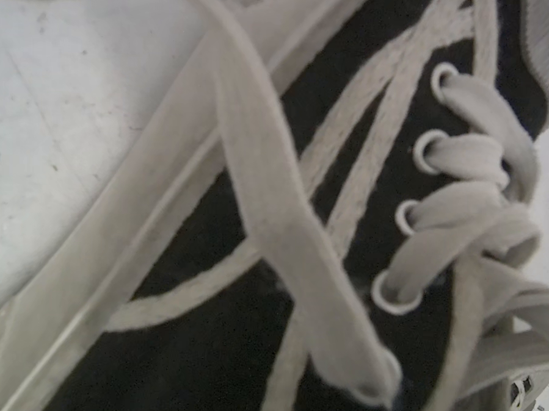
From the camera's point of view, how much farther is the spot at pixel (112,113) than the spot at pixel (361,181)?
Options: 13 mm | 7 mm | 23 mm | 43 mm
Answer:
23 mm
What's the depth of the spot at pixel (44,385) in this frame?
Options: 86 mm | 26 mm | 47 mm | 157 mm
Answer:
86 mm
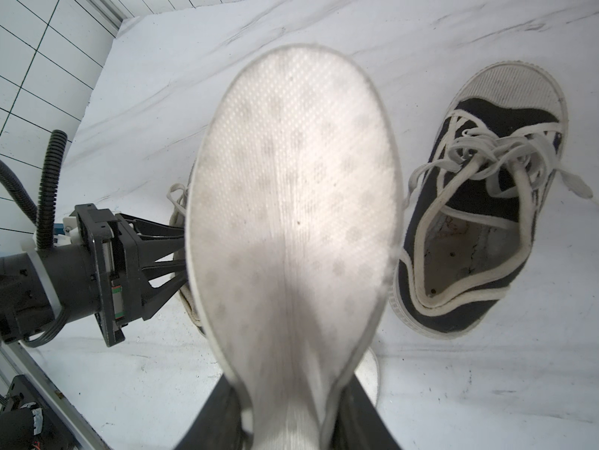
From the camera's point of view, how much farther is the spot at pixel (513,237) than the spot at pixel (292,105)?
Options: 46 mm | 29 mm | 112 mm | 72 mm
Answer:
112 mm
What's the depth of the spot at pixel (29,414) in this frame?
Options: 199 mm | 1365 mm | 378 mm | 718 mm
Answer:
378 mm
